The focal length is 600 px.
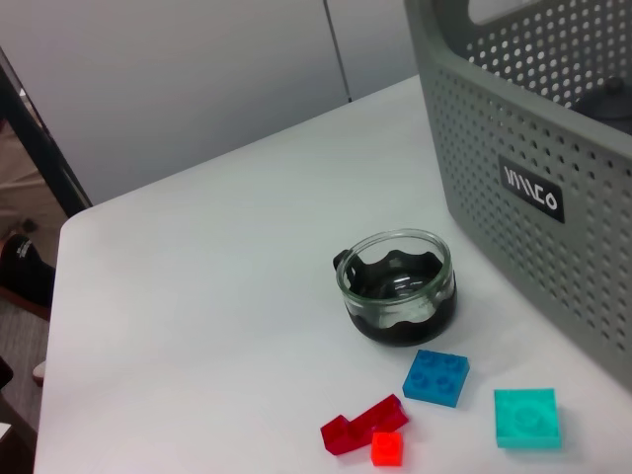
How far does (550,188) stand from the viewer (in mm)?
299

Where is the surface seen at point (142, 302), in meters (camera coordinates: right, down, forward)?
(-0.156, 0.054, 0.520)

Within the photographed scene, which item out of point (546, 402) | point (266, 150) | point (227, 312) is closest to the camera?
point (546, 402)

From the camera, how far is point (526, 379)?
34.8cm

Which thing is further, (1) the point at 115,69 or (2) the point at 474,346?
(1) the point at 115,69

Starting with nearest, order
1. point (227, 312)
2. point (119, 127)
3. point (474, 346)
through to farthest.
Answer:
1. point (474, 346)
2. point (227, 312)
3. point (119, 127)

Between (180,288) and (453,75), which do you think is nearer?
(453,75)

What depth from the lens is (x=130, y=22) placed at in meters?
0.73

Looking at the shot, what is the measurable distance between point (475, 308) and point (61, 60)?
1.994 ft

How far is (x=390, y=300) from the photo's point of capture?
367 mm

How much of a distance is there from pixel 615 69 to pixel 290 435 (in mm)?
394

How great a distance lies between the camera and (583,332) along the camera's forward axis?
333 millimetres

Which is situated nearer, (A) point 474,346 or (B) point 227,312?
(A) point 474,346

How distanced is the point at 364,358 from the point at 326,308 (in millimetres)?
62

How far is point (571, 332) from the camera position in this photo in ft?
1.14

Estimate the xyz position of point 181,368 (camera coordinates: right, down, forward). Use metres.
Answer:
(-0.103, 0.094, 0.440)

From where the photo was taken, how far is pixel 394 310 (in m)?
0.37

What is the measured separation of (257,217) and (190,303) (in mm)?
118

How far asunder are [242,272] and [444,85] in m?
0.24

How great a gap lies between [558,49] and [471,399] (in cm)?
29.6

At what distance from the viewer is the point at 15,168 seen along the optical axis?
1.25 meters

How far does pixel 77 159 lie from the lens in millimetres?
821

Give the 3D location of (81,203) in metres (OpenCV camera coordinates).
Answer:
(-0.431, -0.065, 1.078)
